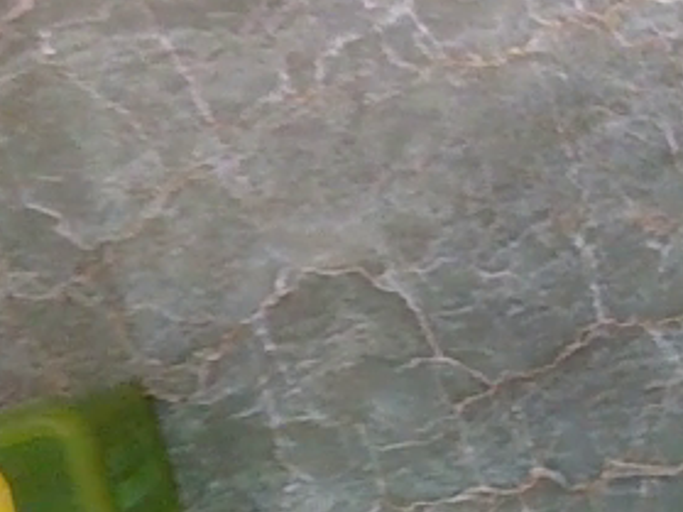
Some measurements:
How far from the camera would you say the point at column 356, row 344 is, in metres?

About 0.137 metres

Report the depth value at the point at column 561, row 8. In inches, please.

About 4.9 inches

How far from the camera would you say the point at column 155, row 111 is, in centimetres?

About 14.1 centimetres

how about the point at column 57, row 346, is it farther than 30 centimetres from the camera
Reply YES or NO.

NO

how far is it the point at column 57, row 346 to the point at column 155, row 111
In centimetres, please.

About 3.9 centimetres

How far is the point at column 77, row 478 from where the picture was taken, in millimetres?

About 123 millimetres

